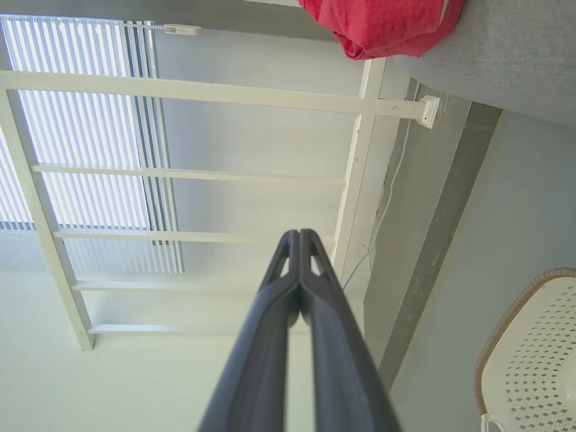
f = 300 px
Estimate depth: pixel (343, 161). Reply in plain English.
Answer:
That's 0.852 m.
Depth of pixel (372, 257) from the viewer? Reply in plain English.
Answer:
Maybe 0.964 m.
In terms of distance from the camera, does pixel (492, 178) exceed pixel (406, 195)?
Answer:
No.
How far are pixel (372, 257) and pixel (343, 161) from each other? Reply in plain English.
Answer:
Somewhere around 0.334 m.
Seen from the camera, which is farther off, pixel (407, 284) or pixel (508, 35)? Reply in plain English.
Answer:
The farther one is pixel (407, 284).
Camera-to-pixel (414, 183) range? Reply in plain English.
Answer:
It's about 0.725 m away.
